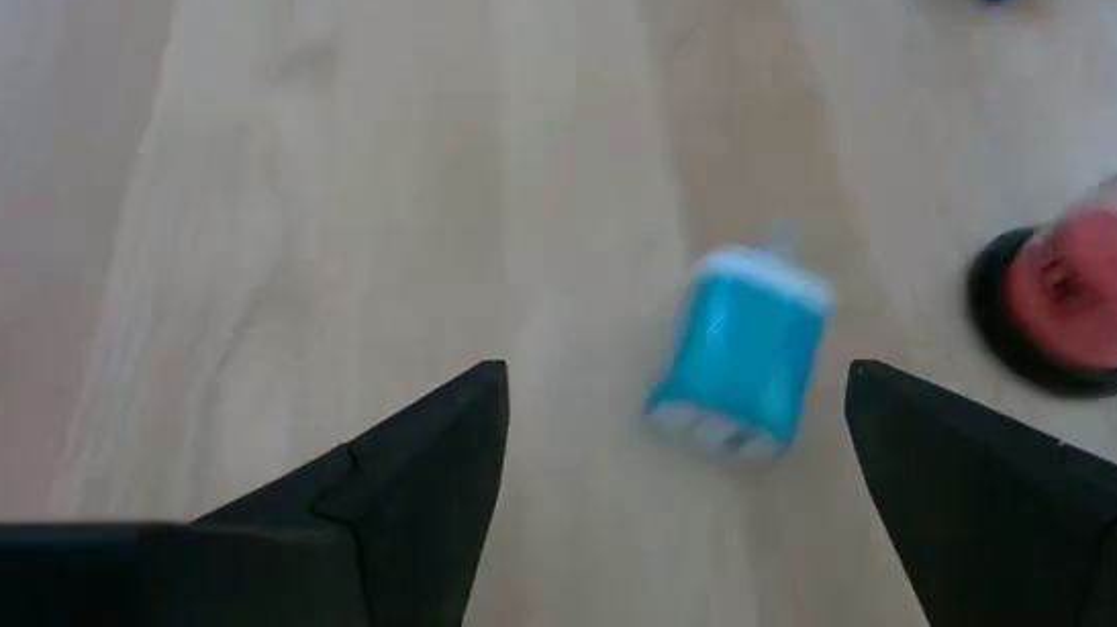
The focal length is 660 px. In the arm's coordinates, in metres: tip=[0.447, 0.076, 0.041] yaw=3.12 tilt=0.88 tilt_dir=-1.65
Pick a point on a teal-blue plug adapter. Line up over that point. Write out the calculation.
Teal-blue plug adapter: pixel (742, 356)
Spot straight below the gripper: (662, 412)
Offset right in the image: about 0.014 m
Offset up in the image: about 0.009 m
Image right, in the arm's axes = (cos(yaw), sin(yaw)) = (cos(3.12), sin(3.12)) = (-1.000, 0.022)
Image up, in the arm's axes = (-sin(yaw), cos(yaw)) = (-0.022, -1.000)
Move = offset right * image right + offset up * image up = 0.014 * (-1.000, 0.022) + 0.009 * (-0.022, -1.000) = (-0.014, -0.009) m
Goal = tip + move = (0.447, 0.076) + (-0.014, -0.009) = (0.433, 0.067) m
Distance to move = sqrt((-0.014)^2 + (-0.009)^2) = 0.017 m
Lined up before the move (within 0.02 m)? 0.017 < 0.02, so yes
